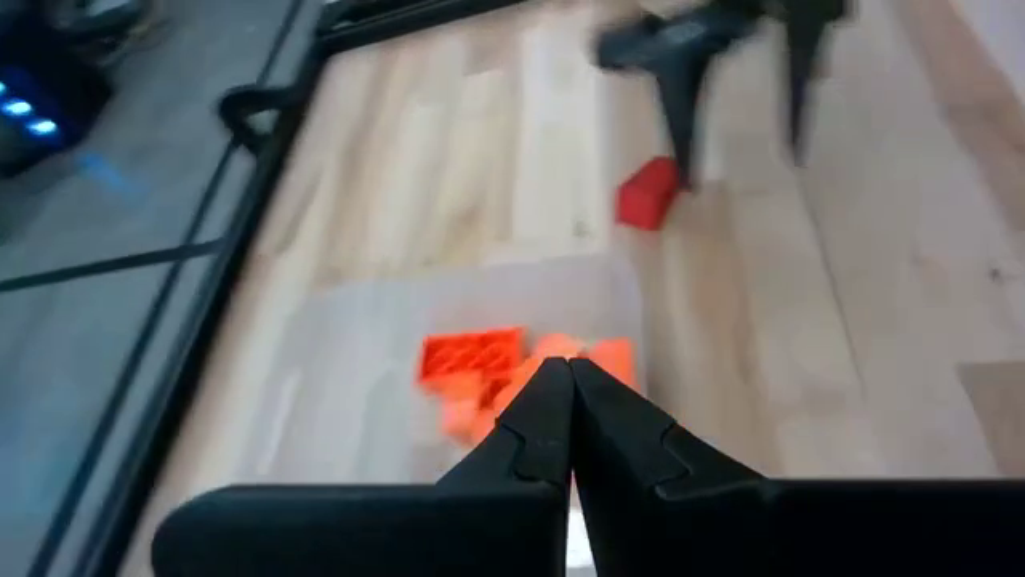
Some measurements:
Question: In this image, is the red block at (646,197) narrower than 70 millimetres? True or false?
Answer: true

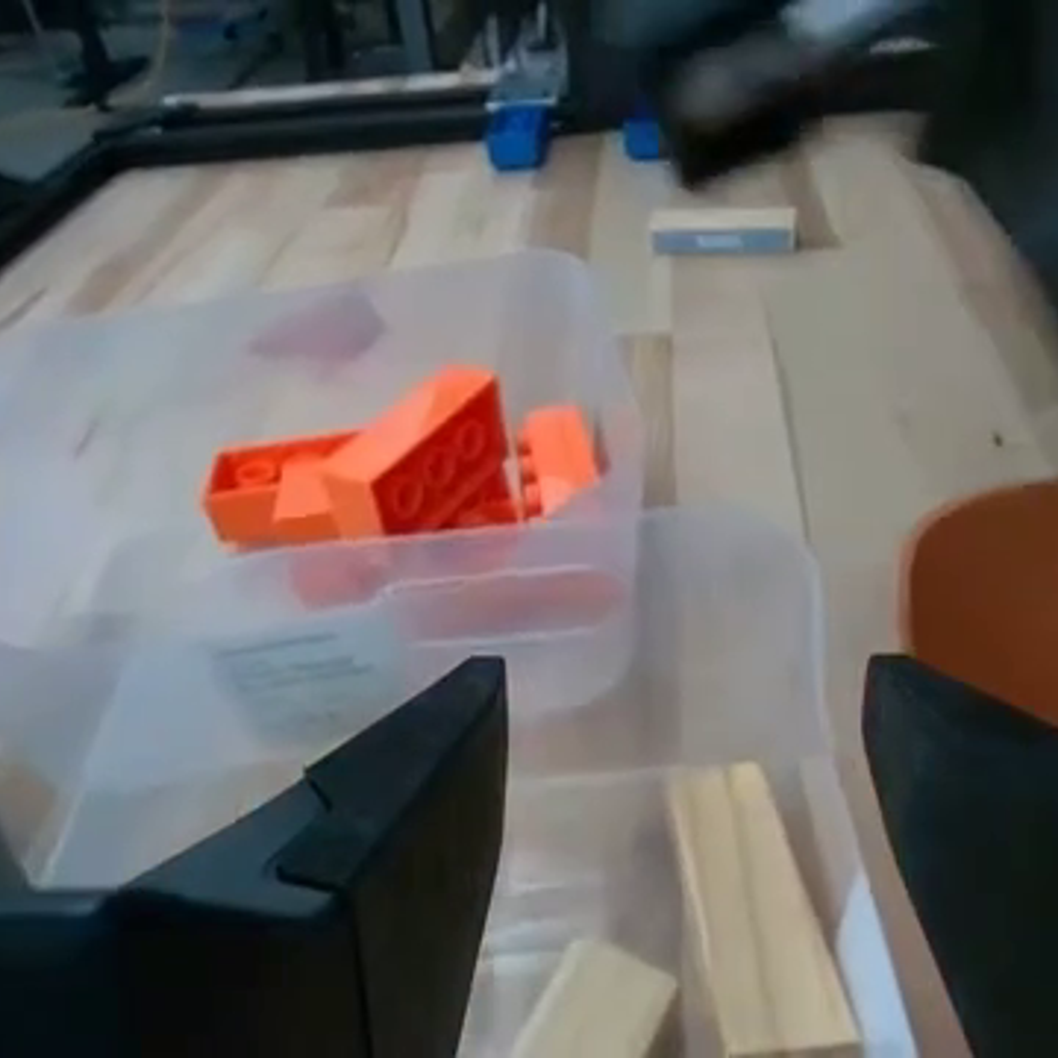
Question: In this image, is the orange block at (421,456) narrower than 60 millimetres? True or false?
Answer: true

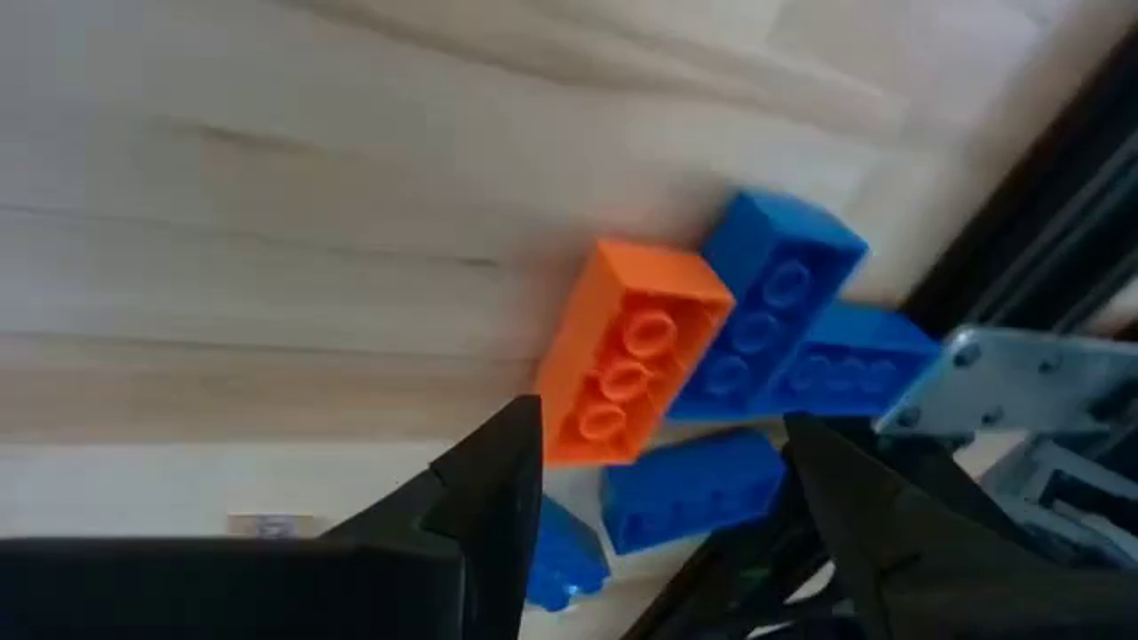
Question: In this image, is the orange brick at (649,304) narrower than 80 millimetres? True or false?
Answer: true

